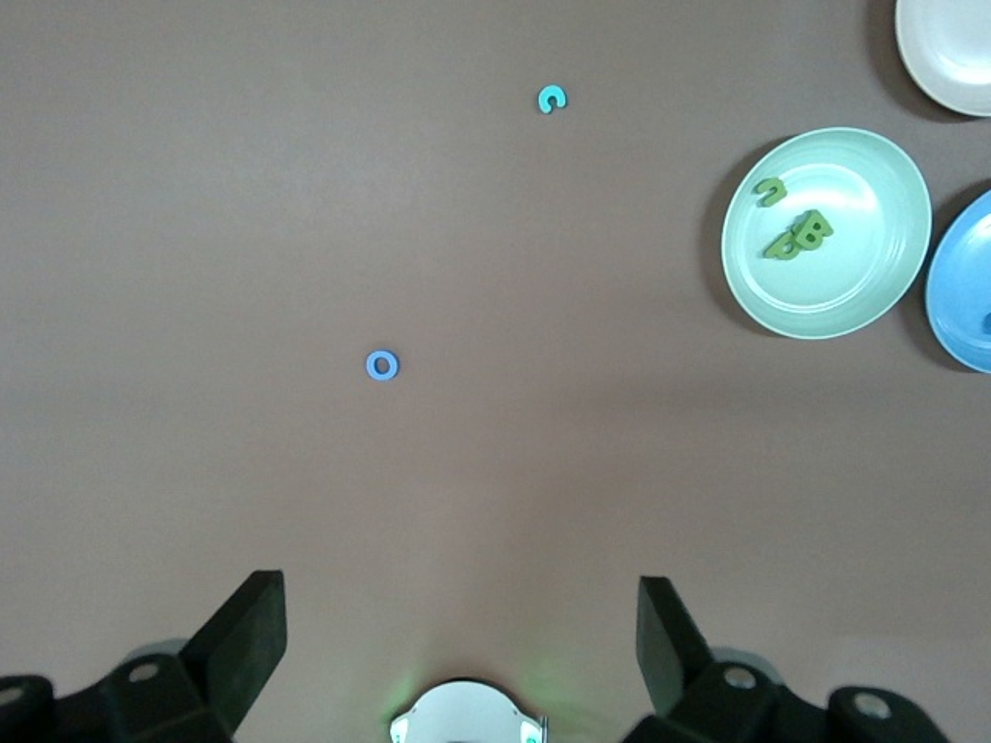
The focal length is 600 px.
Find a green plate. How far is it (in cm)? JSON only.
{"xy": [821, 262], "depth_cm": 59.7}
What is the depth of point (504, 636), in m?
0.72
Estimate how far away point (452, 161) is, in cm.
58.5
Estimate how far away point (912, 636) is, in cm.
71.2
